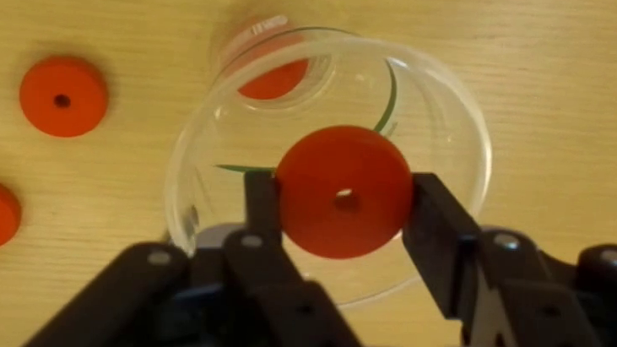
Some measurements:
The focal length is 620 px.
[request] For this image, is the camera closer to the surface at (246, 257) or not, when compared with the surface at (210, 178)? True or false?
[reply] True
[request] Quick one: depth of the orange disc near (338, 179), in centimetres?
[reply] About 16.4cm from the camera.
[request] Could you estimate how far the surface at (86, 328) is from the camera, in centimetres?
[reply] Estimated at 9.7cm.
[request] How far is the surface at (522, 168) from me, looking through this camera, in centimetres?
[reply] 33.3cm from the camera.
